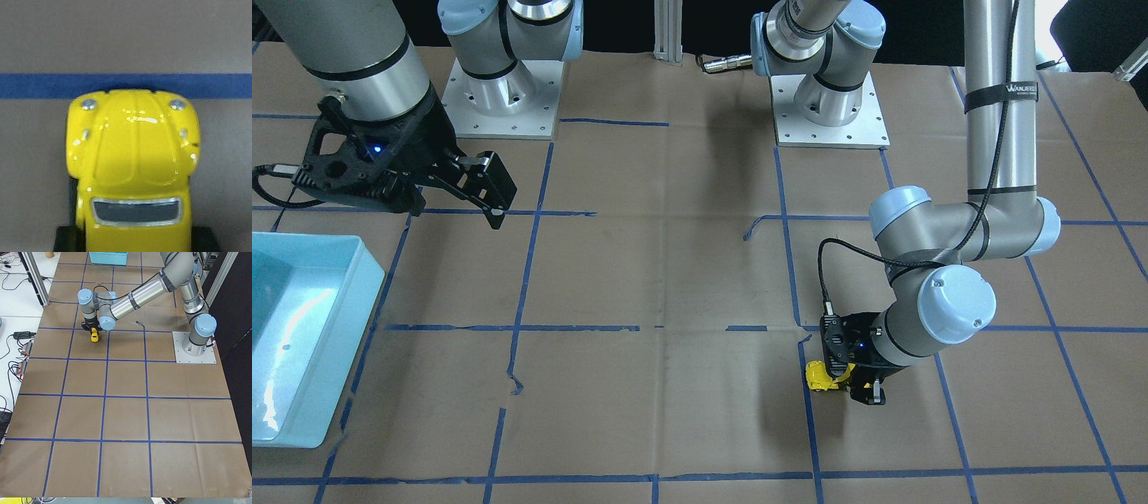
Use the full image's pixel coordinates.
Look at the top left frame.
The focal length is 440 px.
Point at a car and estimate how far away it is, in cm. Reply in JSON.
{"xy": [130, 176], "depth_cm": 14.1}
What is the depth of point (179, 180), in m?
0.14
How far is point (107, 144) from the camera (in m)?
0.14
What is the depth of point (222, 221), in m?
0.18
